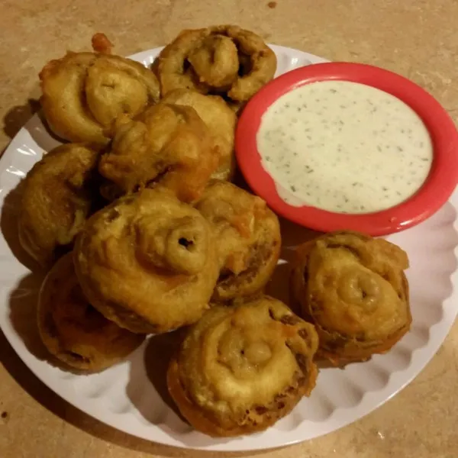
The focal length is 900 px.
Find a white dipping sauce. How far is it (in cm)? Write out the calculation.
Location: (343, 148)
Edges: (256, 136), (432, 159)
Size in pixels = √((432 − 256)² + (159 − 136)²) = 177 px
Physical size ≈ 7.3 cm
Distance = focal length × physical size / size in pixels = 900 × 7.3 / 177 = 37.1 cm
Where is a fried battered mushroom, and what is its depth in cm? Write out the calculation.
Location: (243, 368)
Edges: (179, 408), (311, 325)
Size in pixels = √((311 − 179)² + (408 − 325)²) = 156 px
Physical size ≈ 5.1 cm
Distance = focal length × physical size / size in pixels = 900 × 5.1 / 156 = 29.4 cm
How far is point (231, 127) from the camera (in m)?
0.365
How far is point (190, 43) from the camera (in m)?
0.384
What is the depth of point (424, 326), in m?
0.335
